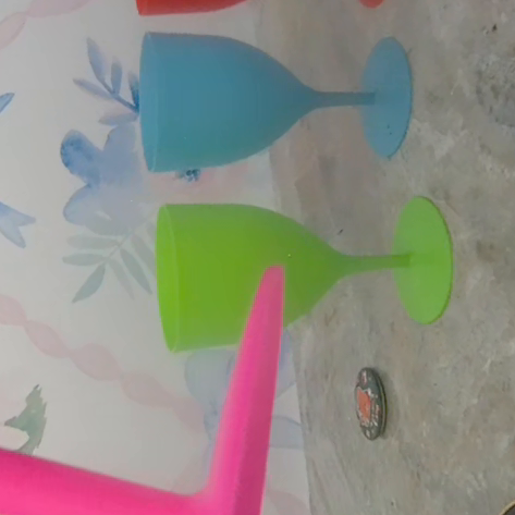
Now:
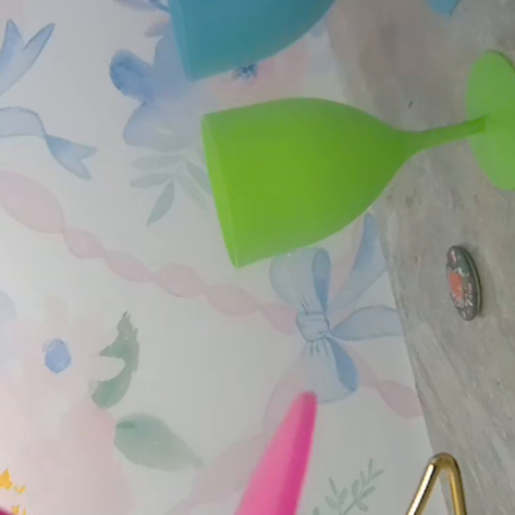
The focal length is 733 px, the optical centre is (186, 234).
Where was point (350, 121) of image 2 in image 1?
[296, 235]
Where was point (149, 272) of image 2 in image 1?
[67, 349]
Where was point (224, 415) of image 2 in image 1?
hidden
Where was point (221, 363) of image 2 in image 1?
[124, 451]
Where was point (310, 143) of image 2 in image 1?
[259, 248]
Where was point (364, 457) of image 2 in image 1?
out of view
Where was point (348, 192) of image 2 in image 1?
[286, 299]
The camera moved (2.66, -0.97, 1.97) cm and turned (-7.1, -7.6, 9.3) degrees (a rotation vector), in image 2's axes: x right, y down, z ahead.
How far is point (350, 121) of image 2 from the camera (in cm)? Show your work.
Same point in image 1: (296, 235)
Lens distortion: small, but non-square pixels can throw off triangulation
Estimated depth: about 39.3 cm
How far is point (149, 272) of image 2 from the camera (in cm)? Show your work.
Same point in image 1: (67, 349)
Lens distortion: small, but non-square pixels can throw off triangulation
Estimated depth: about 72.4 cm
